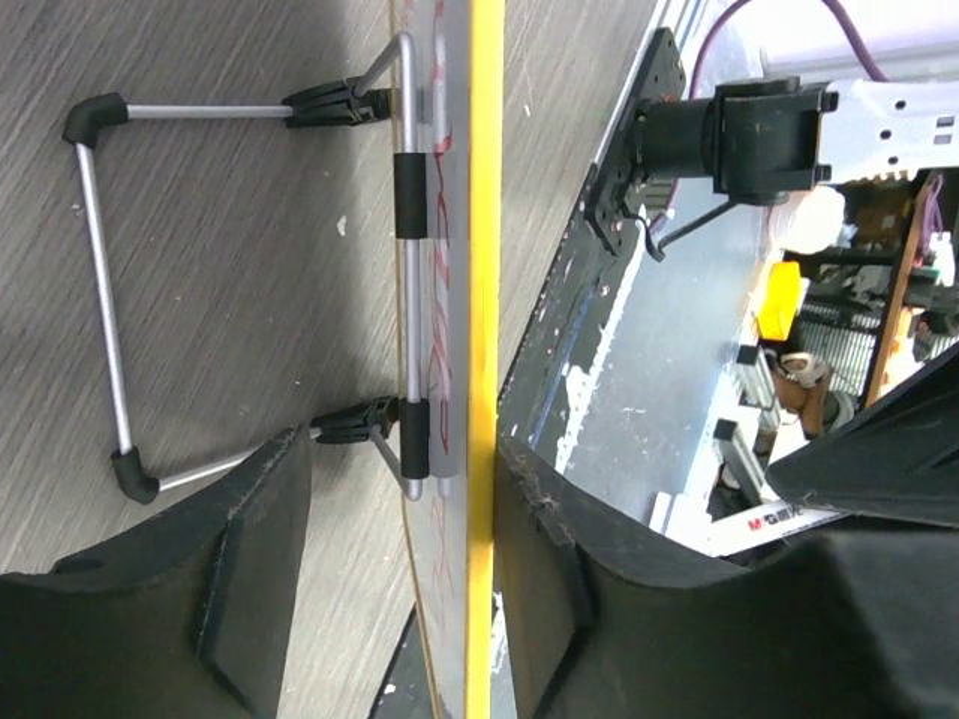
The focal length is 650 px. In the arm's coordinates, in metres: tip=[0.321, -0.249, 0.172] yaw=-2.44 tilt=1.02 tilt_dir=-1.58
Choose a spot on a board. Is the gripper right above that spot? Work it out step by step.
Board: at (453, 29)
Going straight down, the gripper lands at: (396, 441)
Error right in the picture ~ -0.005 m (measured in the arm's xy plane; from this camera angle, the point appears right of the landing spot)
Error up in the picture ~ 0.084 m
Picture right, in the arm's axes = (cos(yaw), sin(yaw)) = (cos(-2.44), sin(-2.44)) = (-0.764, -0.645)
Picture up, in the arm's axes = (-sin(yaw), cos(yaw)) = (0.645, -0.764)
Move = error right * picture right + error up * picture up = -0.005 * (-0.764, -0.645) + 0.084 * (0.645, -0.764) = (0.058, -0.061) m
New position = tip + move = (0.321, -0.249) + (0.058, -0.061) = (0.379, -0.310) m
Length of the move = sqrt(0.058**2 + (-0.061)**2) = 0.084 m
Lined up (within 0.02 m)? 0.084 >= 0.02, so no
